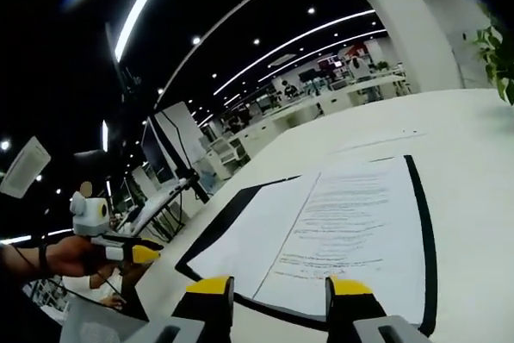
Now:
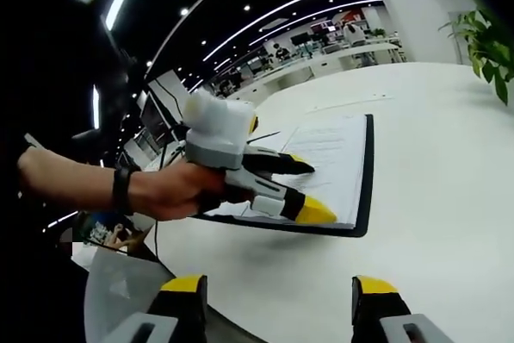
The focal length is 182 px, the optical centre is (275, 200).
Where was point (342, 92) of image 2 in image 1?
[365, 129]
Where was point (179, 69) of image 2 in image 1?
[190, 101]
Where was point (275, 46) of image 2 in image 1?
[284, 83]
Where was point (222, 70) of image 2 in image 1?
[232, 106]
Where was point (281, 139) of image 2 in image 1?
[303, 186]
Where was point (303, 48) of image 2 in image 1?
[310, 85]
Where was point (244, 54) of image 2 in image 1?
[253, 91]
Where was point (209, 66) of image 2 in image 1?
[219, 101]
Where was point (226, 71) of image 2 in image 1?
[236, 107]
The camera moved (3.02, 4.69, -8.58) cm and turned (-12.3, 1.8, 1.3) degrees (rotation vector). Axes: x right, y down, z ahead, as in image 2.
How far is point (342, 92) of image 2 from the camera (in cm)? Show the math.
Same point in image 1: (365, 129)
Lens distortion: too large to triangulate
Depth ~ 54.8 cm
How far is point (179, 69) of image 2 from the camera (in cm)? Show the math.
Same point in image 1: (190, 101)
Lens distortion: too large to triangulate
Depth ~ 377.6 cm
